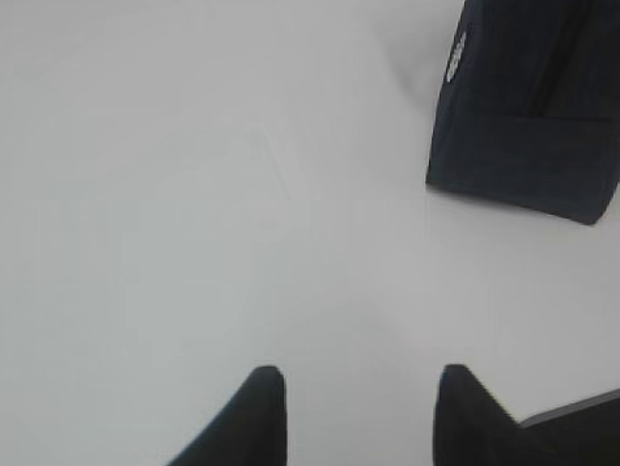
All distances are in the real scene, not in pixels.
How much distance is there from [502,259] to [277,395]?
332 mm

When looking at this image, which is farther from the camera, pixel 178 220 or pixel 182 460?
pixel 178 220

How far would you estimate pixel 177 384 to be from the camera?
372 millimetres

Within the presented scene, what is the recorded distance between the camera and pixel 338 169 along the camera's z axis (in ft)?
1.524

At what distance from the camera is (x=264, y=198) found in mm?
450

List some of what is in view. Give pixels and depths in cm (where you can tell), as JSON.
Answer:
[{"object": "bag", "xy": [557, 79], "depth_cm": 33.5}, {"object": "small white logo", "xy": [455, 56]}]

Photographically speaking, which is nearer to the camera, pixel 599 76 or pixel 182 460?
pixel 182 460

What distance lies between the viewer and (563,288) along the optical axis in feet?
1.300

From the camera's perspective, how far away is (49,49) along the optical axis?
557 mm

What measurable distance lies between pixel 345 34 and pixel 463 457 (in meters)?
0.503

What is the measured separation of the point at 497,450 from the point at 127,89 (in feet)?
1.608

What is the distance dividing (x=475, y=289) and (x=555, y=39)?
6.16 inches

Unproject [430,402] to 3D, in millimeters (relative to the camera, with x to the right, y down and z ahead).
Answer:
(68, 95, 357)

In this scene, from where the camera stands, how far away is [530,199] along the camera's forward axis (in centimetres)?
40.9

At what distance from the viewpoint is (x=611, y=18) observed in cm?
30.4

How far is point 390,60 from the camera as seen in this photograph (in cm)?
53.1

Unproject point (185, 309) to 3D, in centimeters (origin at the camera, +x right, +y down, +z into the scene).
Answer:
(-7.7, 4.7, 40.1)

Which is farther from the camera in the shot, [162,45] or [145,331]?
[162,45]
